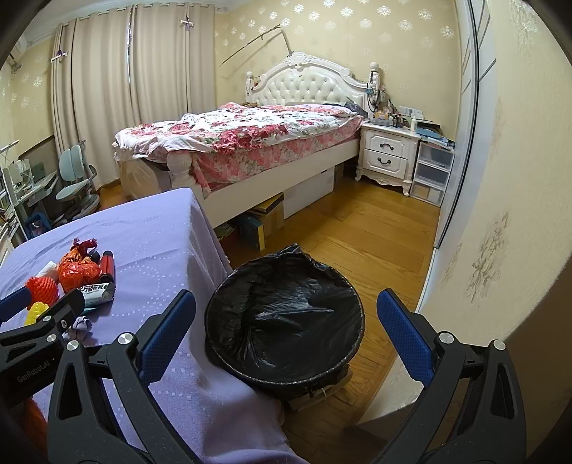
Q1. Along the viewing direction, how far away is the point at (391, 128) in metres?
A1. The z-distance from the camera to the point at (391, 128) is 1.59 meters.

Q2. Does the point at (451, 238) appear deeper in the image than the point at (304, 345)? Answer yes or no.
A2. yes

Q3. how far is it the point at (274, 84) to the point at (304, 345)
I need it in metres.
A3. As the crow flies, the point at (274, 84) to the point at (304, 345) is 2.93 meters.

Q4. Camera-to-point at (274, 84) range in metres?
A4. The camera sees the point at (274, 84) at a depth of 2.40 meters.

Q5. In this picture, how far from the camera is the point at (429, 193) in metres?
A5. Relative to the camera, the point at (429, 193) sits at a depth of 1.61 meters.

